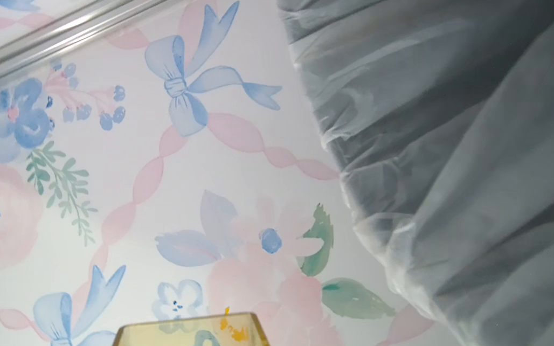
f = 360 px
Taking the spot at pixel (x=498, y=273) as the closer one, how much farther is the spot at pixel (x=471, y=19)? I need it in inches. 2.8
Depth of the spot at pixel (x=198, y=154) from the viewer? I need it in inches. 19.7
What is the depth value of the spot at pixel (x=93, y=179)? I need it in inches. 19.2
